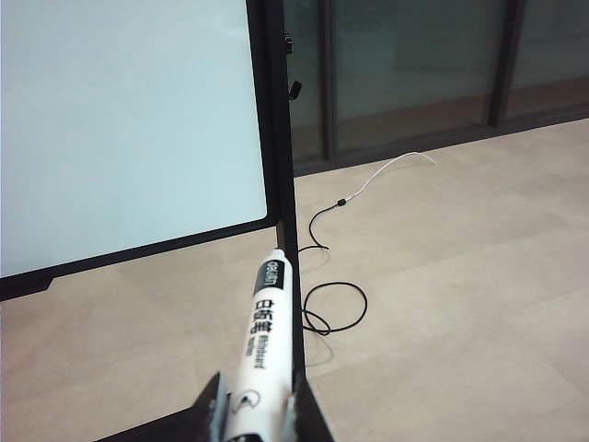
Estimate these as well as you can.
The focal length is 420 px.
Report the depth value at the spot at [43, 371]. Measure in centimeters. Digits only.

122.2

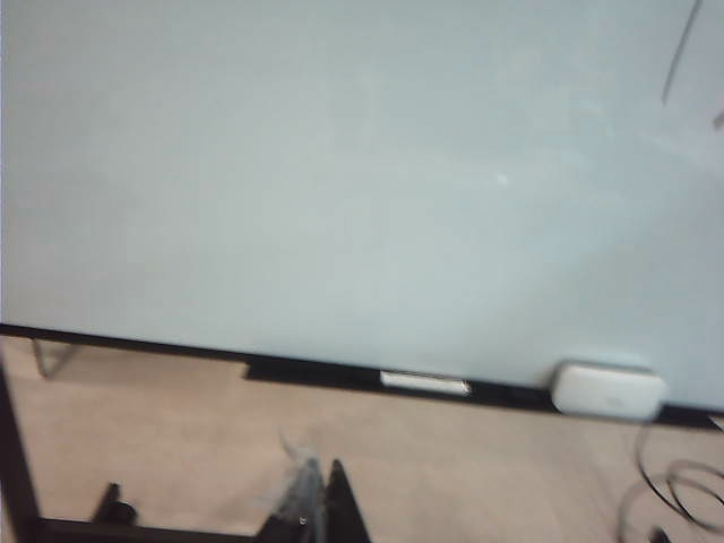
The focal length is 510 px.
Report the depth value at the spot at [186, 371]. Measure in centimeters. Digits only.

157.4

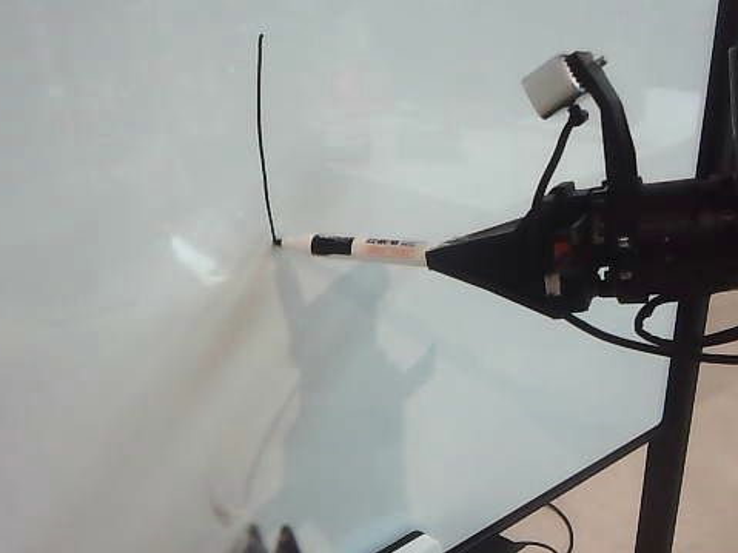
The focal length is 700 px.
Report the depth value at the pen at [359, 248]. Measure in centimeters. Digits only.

44.1

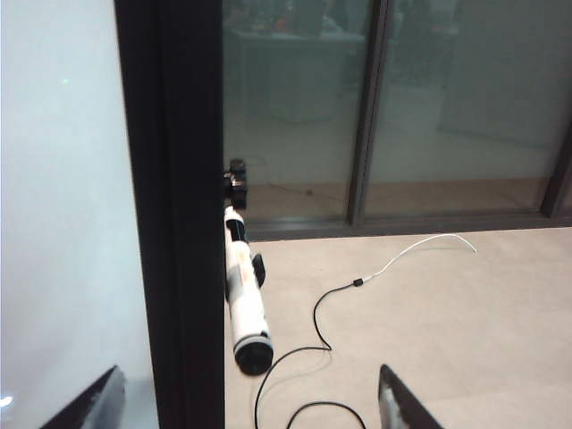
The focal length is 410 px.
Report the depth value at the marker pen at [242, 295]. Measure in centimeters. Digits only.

18.4

